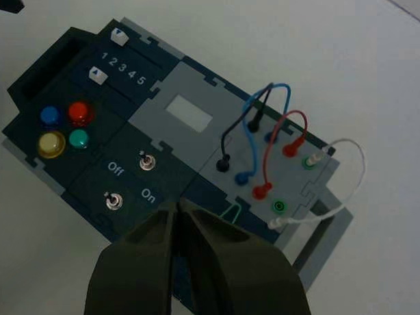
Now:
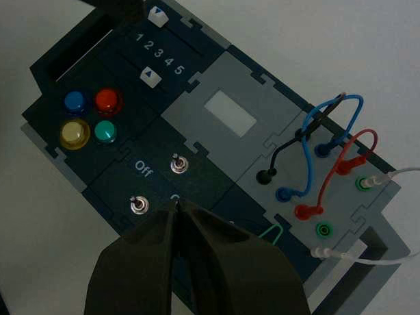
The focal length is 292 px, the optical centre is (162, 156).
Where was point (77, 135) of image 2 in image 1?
[54, 145]
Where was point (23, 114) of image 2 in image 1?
[3, 131]
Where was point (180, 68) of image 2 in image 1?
[142, 79]
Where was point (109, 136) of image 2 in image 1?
[83, 143]
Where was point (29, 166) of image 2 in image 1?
[12, 182]
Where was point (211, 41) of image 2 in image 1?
[168, 54]
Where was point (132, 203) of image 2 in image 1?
[107, 199]
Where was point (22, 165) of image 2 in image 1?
[5, 182]
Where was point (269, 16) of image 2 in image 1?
[221, 31]
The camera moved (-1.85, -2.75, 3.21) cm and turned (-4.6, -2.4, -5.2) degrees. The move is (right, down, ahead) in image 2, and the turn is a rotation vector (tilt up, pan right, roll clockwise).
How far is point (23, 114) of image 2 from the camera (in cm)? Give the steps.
Match in image 1: (3, 131)
Lens distortion: small
Without the rotation = (3, 131) rotated by (4.6, 2.4, 5.2) degrees = (21, 94)
Disparity in y = 94 - 114 = -20 px
Pixels from centre = 94 - 156 = -62 px
Depth = (focal length * move down - pixels from centre * move ahead) / disparity = (292 * (-2.75) - (-62) * 3.21) / (-20) = (-803 - (-199.02)) / (-20) = -603.98 / (-20) = 30.2 cm
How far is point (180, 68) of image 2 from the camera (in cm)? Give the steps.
Match in image 1: (142, 79)
Lens distortion: small
Without the rotation = (142, 79) rotated by (4.6, 2.4, 5.2) degrees = (162, 53)
Disparity in x = 162 - 180 = -18 px
Pixels from centre = 162 - 162 = 0 px
Depth = (focal length * move right - pixels from centre * move ahead) / disparity = (292 * (-1.85) - 0 * 3.21) / (-18) = (-540.2 - 0) / (-18) = -540.2 / (-18) = 30.0 cm
